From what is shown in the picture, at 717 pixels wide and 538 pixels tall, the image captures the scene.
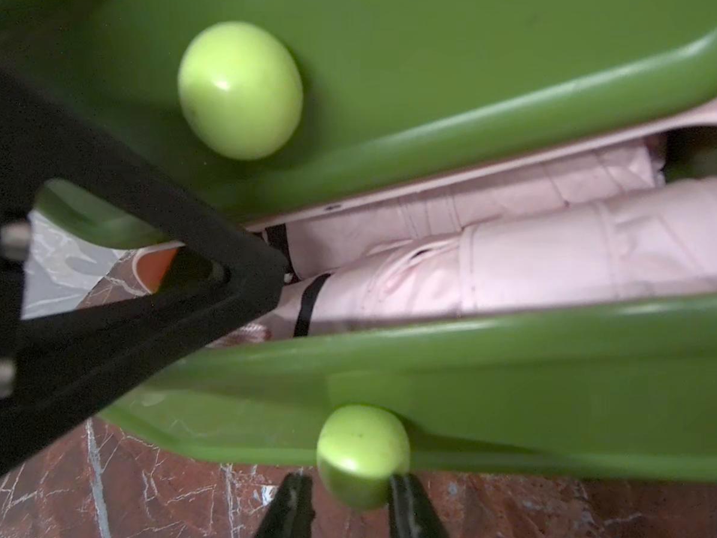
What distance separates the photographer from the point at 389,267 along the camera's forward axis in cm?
10.4

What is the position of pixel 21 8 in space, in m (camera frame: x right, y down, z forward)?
(-0.070, -0.051, 0.081)

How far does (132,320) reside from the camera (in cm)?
9.0

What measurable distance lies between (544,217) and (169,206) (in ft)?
0.26

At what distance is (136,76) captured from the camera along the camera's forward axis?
9.1 cm

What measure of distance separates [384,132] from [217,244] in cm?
4.5

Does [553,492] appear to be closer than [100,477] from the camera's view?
Yes

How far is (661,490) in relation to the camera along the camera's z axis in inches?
6.59

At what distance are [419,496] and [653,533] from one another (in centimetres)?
13.8

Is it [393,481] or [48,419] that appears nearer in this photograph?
[48,419]

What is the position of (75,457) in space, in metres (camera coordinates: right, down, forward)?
(-0.222, 0.138, 0.313)

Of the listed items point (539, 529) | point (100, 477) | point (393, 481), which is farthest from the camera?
point (100, 477)

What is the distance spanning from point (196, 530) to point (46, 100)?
0.25 meters

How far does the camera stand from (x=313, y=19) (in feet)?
0.26

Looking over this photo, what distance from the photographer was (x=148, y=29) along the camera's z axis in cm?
8.3

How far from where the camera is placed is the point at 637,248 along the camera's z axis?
78mm

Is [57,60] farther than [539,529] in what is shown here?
No

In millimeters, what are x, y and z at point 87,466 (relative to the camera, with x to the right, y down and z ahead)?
(-205, 139, 302)

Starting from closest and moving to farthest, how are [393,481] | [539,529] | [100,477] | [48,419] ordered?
[48,419]
[393,481]
[539,529]
[100,477]

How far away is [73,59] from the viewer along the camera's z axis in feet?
0.29

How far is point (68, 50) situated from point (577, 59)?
0.11m

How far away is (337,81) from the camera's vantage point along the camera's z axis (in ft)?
0.28

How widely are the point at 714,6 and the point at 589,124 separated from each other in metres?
0.02
